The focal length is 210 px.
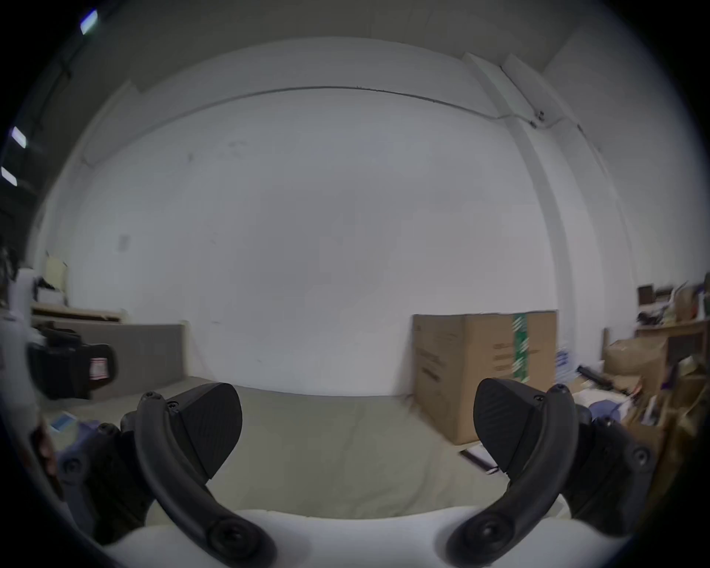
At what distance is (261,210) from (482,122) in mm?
2522

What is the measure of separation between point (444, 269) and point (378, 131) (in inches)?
49.92

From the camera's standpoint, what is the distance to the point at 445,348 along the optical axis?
779mm

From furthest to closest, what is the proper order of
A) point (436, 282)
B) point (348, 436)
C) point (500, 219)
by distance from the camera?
point (500, 219) > point (436, 282) > point (348, 436)

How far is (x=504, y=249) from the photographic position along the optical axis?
1.361 m

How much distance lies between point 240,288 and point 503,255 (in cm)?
189.6

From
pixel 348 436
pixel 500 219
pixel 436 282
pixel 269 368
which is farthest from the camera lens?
pixel 500 219

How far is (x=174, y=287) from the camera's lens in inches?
46.74

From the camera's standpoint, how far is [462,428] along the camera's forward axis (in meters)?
0.570

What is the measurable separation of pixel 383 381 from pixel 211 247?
1455mm

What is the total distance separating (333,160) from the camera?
1400 mm

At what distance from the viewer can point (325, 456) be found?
537 mm

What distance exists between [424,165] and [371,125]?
0.602 m

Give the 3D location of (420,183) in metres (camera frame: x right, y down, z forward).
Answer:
(0.492, -0.750, 1.407)

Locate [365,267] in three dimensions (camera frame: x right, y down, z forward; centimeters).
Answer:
(6.7, -10.4, 128.1)

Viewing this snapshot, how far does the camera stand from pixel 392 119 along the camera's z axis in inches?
59.73

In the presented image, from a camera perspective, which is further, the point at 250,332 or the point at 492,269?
the point at 492,269

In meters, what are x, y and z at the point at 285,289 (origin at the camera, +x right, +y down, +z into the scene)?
(-0.419, 0.029, 1.235)

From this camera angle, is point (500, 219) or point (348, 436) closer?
point (348, 436)

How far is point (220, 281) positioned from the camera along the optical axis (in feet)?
3.995

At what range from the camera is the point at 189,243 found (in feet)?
4.083

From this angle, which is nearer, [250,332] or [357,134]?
[250,332]

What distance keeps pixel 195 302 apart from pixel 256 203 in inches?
31.97
